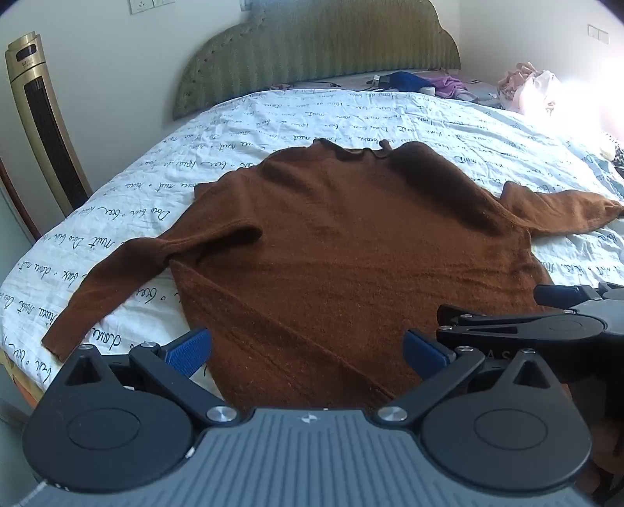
If you measured straight from the bed near column 273, row 117 to the point at column 529, row 367 with a ruler, what would you get?
Answer: My estimate is 0.648 metres.
What's the camera's distance to the green headboard near column 312, row 43?
Answer: Looks like 1.046 metres.
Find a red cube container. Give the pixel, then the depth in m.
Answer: I'd need a view that shows the red cube container, and this one doesn't.
